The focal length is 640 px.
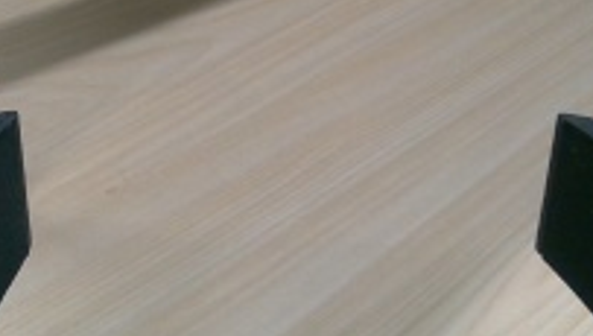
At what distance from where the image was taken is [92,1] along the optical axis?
38.5 cm

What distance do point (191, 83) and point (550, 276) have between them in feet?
0.63

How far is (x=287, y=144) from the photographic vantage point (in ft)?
1.03

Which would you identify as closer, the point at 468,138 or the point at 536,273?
the point at 536,273

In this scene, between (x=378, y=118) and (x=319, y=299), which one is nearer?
(x=319, y=299)

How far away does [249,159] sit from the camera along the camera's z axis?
303mm

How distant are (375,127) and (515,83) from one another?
99mm

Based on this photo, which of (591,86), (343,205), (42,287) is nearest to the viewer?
(42,287)

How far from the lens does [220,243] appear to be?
0.27 metres

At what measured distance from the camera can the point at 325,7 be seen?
411mm

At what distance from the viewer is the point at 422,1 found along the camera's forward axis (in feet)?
1.42

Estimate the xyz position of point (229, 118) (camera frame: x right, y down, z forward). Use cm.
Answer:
(-3.5, -2.5, 32.2)

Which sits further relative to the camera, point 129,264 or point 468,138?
point 468,138

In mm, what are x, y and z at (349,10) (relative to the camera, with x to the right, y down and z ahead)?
(34, -103, 413)

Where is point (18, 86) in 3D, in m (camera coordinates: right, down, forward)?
(-0.146, -0.042, 0.318)

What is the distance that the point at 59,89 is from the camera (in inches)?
12.63

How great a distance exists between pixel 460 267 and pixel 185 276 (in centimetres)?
11.2

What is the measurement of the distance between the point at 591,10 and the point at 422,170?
226 millimetres

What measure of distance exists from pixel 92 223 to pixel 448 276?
148 mm

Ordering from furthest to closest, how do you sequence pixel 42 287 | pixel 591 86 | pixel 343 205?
pixel 591 86
pixel 343 205
pixel 42 287

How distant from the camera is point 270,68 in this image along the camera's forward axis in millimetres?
355

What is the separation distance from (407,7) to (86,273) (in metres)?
0.28

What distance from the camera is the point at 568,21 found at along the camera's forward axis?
1.423 feet
